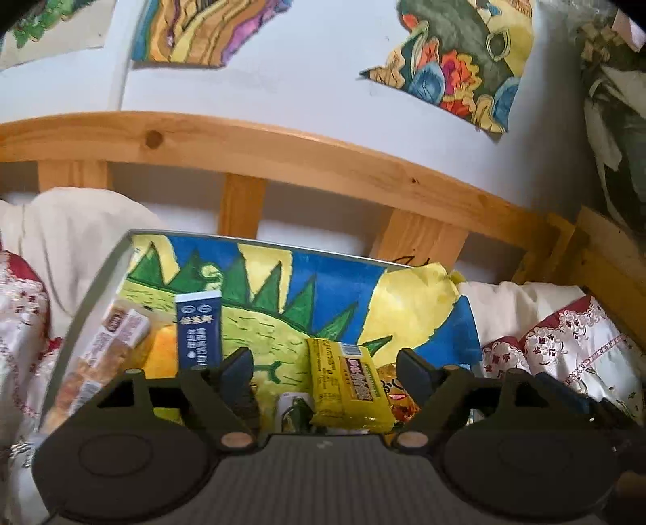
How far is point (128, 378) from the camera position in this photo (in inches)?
3.14

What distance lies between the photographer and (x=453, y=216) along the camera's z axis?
0.34 m

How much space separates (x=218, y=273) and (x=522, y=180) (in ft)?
1.58

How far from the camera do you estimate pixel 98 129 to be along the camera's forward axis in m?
0.22

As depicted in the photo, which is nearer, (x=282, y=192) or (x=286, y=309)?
(x=286, y=309)

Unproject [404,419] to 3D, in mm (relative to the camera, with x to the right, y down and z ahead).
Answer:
(59, 104, 202)

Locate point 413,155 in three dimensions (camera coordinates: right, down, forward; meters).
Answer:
(0.118, -0.167, 0.366)

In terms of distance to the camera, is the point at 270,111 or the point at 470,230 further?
the point at 470,230

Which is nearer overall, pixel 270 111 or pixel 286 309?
pixel 286 309

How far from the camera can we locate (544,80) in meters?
0.30

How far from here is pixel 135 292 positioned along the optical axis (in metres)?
0.25

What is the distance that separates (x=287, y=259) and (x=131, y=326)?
0.534ft

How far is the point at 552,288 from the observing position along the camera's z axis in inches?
12.65

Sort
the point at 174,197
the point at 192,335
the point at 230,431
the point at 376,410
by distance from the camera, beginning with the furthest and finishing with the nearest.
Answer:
the point at 174,197 → the point at 192,335 → the point at 376,410 → the point at 230,431

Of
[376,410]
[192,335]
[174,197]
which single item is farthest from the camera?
[174,197]

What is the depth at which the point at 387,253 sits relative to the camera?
0.36 m

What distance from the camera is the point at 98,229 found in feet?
0.80

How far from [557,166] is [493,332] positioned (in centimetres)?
37.1

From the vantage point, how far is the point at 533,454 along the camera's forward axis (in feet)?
0.15

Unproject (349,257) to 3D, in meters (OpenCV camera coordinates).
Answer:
(0.025, -0.023, 0.302)

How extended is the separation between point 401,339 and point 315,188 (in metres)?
0.18

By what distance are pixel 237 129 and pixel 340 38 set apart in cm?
17.7

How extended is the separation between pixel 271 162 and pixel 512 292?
1.062 ft
